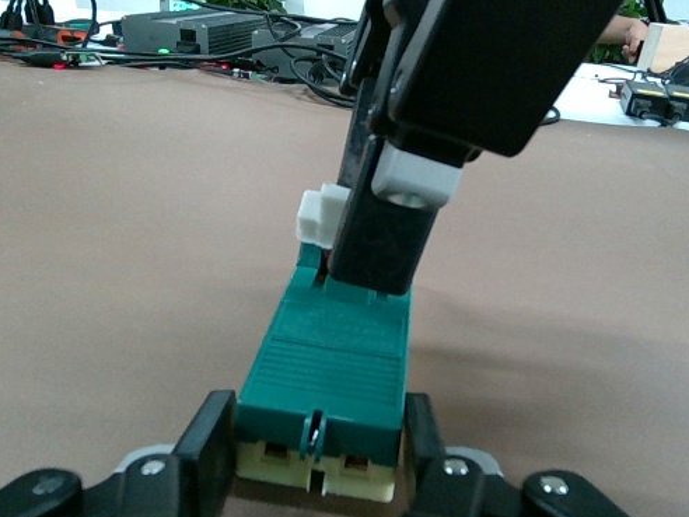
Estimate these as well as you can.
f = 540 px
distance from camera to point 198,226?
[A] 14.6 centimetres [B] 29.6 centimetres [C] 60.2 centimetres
B
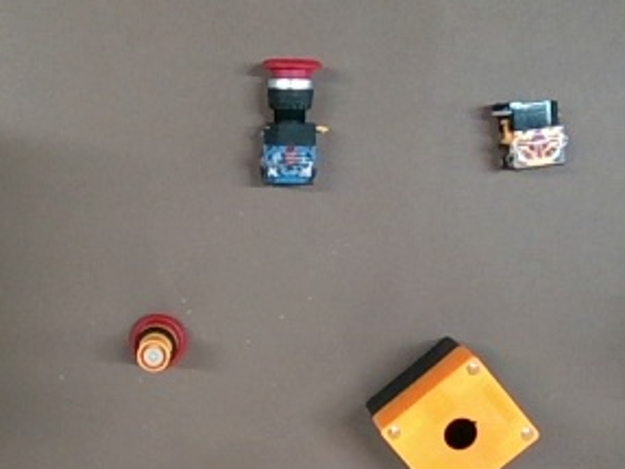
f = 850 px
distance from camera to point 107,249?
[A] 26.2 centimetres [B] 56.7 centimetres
B
